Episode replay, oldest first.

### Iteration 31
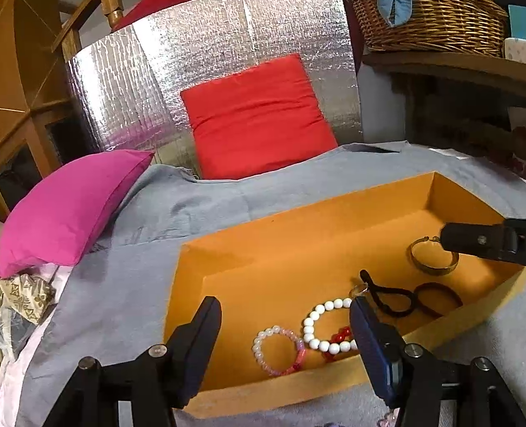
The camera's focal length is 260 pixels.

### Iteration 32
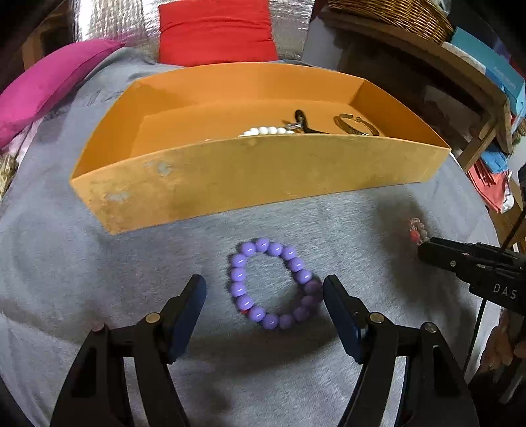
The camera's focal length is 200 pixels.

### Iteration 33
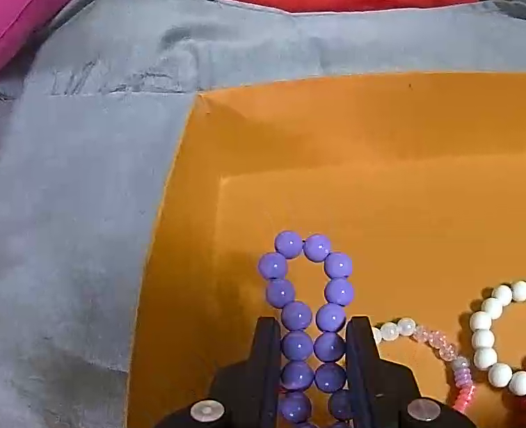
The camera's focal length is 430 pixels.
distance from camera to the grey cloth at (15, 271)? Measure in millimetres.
236 millimetres

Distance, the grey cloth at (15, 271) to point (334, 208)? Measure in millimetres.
200 millimetres

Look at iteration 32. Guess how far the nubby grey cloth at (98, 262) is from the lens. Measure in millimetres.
117 millimetres

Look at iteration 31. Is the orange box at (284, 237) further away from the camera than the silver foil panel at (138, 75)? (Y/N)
N

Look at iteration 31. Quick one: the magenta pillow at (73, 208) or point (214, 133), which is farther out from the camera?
point (214, 133)

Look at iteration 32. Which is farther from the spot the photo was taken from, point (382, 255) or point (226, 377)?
point (382, 255)

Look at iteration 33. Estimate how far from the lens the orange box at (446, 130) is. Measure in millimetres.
234 millimetres

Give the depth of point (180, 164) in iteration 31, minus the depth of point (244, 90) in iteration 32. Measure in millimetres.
668 millimetres

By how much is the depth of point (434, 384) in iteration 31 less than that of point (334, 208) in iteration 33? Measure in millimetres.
186 millimetres

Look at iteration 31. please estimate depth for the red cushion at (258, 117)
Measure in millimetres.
703 millimetres

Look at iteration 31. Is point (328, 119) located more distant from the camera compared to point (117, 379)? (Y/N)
Y

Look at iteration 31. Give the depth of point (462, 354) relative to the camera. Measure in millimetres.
145 millimetres

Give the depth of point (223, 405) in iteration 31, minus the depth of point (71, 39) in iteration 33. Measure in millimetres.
-221 millimetres

